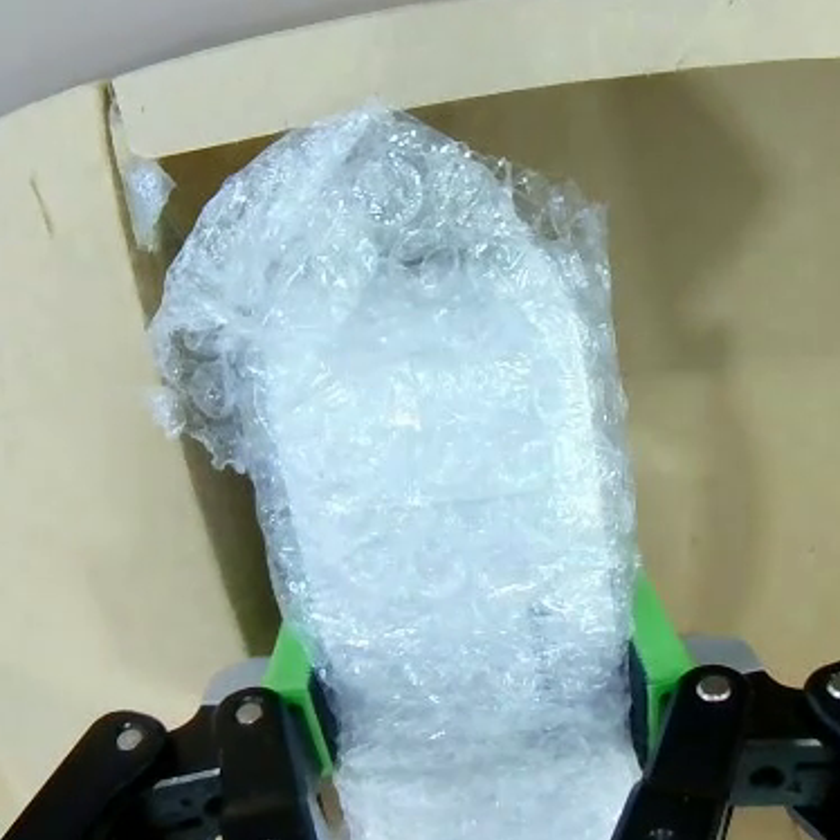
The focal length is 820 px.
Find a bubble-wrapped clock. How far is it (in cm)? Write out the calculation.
Position in the image: (412, 488)
Opposite edges: (259, 510), (628, 470)
Span in pixels = √((628 − 259)² + (510 − 470)²) = 371 px
Real span ≈ 5.4 cm
Distance from the camera = focal length × real span / span in pixels = 820 × 5.4 / 371 = 11.9 cm
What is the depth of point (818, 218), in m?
0.193
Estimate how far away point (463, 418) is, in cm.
10.9
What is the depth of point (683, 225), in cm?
19.6
